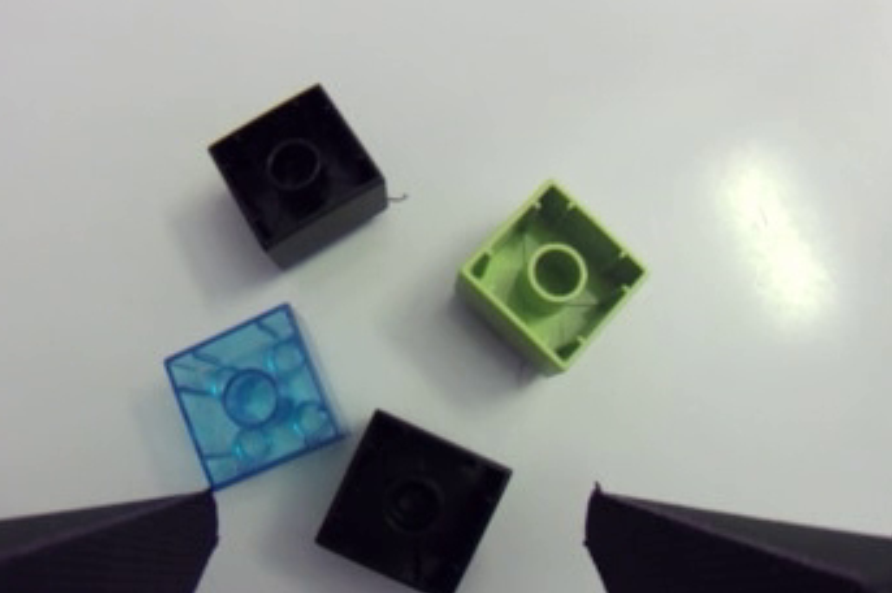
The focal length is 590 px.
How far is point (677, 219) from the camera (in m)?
0.146
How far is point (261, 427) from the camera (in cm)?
12.3
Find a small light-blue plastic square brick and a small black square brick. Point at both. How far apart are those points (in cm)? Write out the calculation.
Small light-blue plastic square brick: at (253, 399), depth: about 12.4 cm
Small black square brick: at (419, 490), depth: about 12.2 cm
Offset in the image plane: about 4.0 cm
Depth offset = 12.4 - 12.2 = 0.2 cm
Distance = sqrt(offset in the image plane^2 + depth offset^2) = sqrt(4.0^2 + 0.2^2) = 4.0 cm
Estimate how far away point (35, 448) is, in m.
0.145
